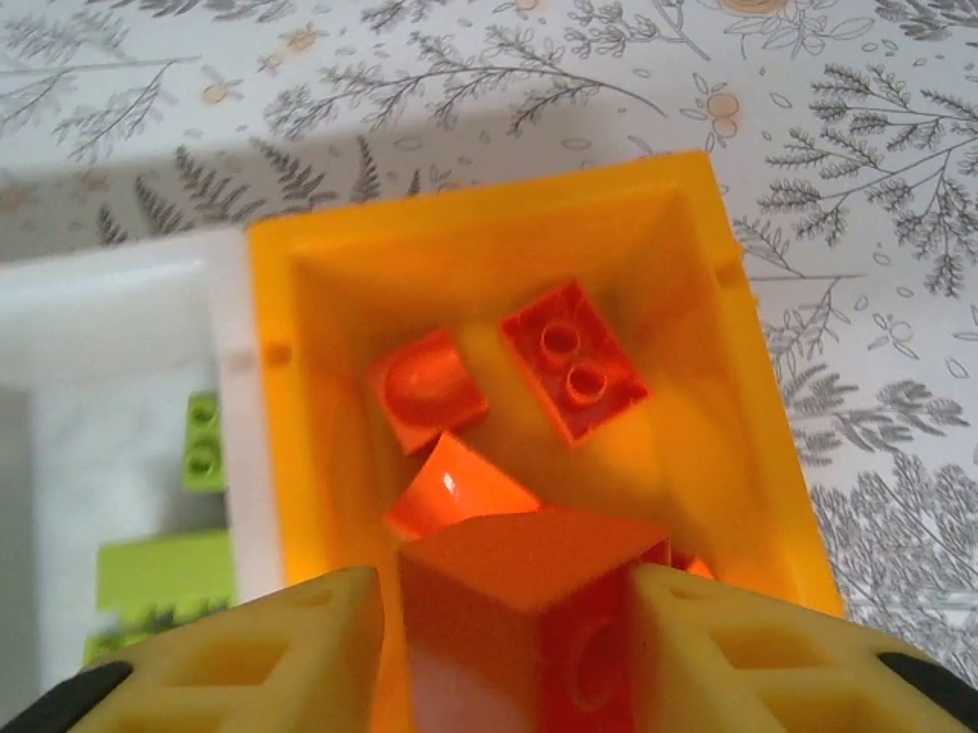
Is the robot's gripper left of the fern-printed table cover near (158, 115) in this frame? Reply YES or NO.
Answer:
NO
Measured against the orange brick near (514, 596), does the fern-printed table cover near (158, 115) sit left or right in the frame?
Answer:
left
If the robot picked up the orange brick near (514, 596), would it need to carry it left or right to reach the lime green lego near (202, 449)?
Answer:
left
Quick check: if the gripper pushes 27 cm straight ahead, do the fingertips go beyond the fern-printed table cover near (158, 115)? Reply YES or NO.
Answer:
YES
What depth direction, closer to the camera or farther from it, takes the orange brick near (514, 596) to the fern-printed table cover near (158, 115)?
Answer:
farther
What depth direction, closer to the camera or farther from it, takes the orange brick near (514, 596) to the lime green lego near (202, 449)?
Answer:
farther
